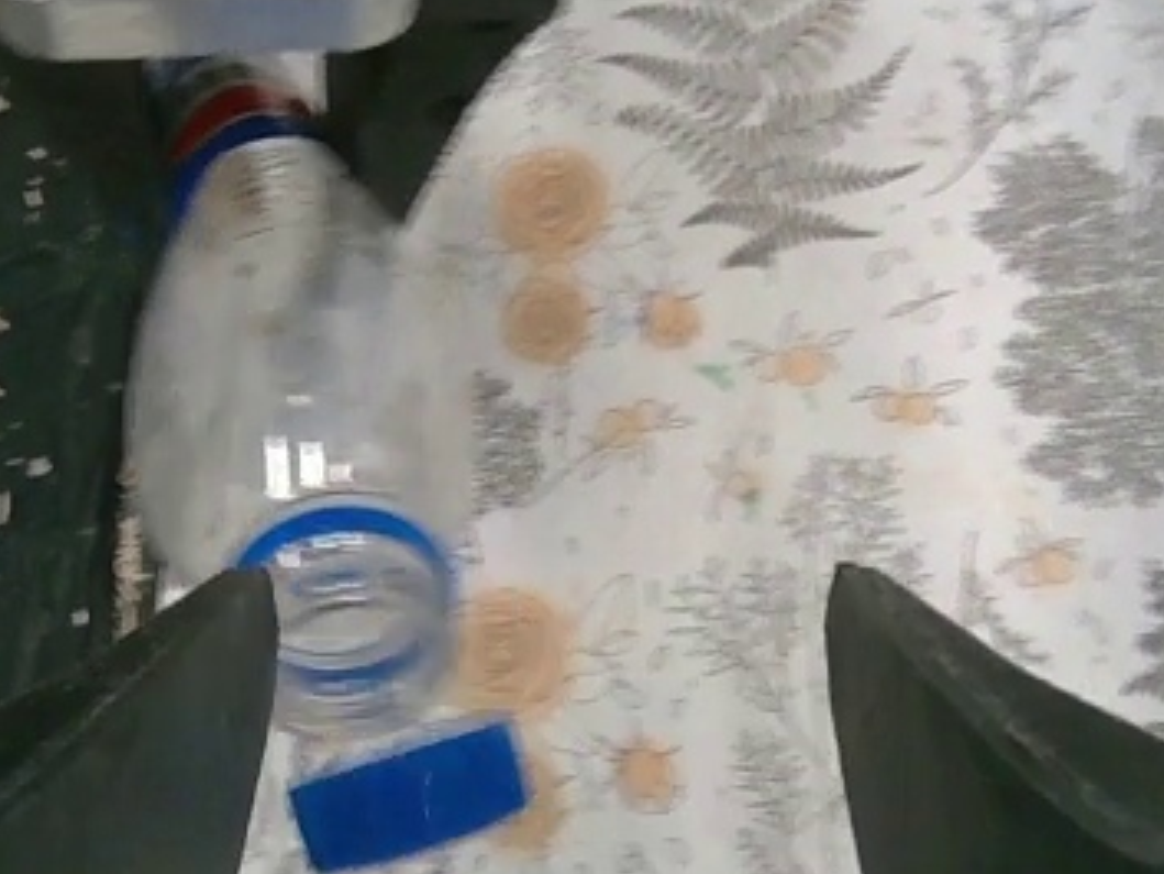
Q: To put the blue cap at pixel x=384, y=809 at the bottle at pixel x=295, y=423, which way in the frame must it move? Answer with up or down.
A: up
Q: Which direction must the blue cap at pixel x=384, y=809 be moved, horizontally, to be centred in the photograph?
A: right
Q: Can you tell me if the blue cap at pixel x=384, y=809 is too wide for a gripper that opens to 1.2 in? (Y/N)
A: N
